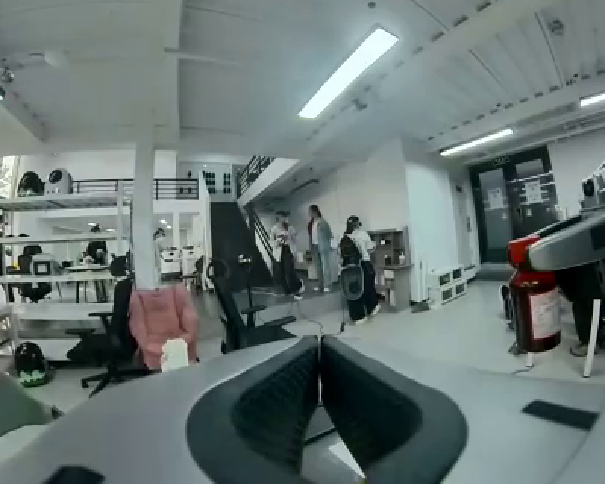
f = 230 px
**Question:** How far are the surface at column 495, row 333 and the surface at column 234, row 349 from each other? Reply in plain English.
**Answer:** The direct distance between the surface at column 495, row 333 and the surface at column 234, row 349 works out to 2.71 metres.

**Question:** How far are the surface at column 149, row 222 and the surface at column 119, row 122 from each other? Reply in plain English.
**Answer:** The direct distance between the surface at column 149, row 222 and the surface at column 119, row 122 works out to 1.38 metres.

**Question:** How far are the surface at column 310, row 290 and the surface at column 313, row 282 from each other? Reply in plain English.
**Answer:** The direct distance between the surface at column 310, row 290 and the surface at column 313, row 282 works out to 0.52 metres.

**Question:** What's the range from the camera to the surface at column 310, row 290? Reply in plain English.
**Answer:** The estimated depth of the surface at column 310, row 290 from the camera is 4.22 metres.

